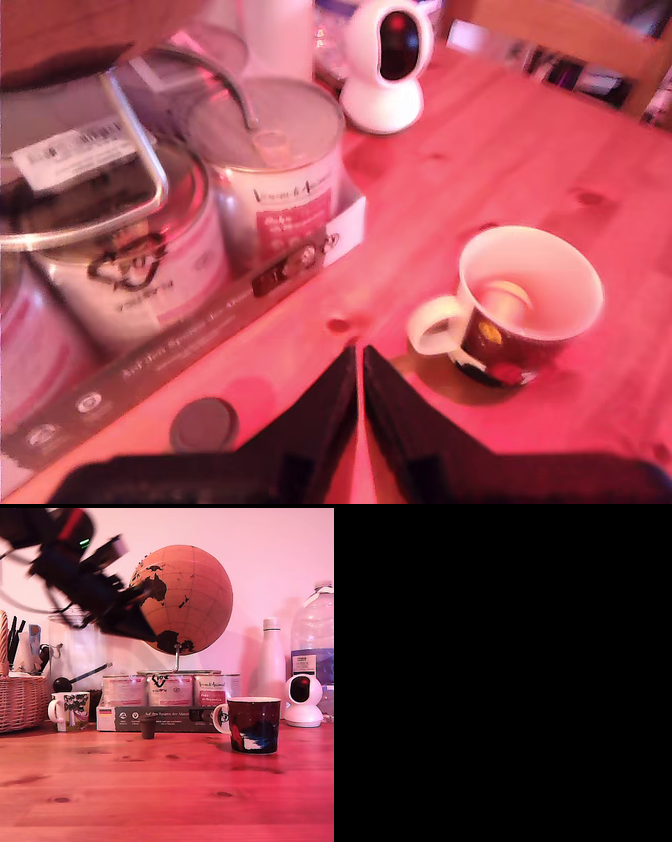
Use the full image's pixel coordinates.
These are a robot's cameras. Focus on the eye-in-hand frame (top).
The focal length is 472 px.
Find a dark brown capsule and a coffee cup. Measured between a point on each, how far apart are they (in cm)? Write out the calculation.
Dark brown capsule: pixel (203, 424), depth: about 25.3 cm
Coffee cup: pixel (526, 316), depth: about 32.4 cm
Difference across the image: about 20.5 cm
Depth difference = 32.4 - 25.3 = 7.1 cm
Distance = sqrt(difference across the image^2 + depth difference^2) = sqrt(20.5^2 + 7.1^2) = 21.7 cm
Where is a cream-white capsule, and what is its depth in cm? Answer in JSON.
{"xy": [504, 302], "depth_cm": 31.3}
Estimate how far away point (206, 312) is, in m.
0.290
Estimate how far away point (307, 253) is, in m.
0.335
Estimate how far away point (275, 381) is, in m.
0.314
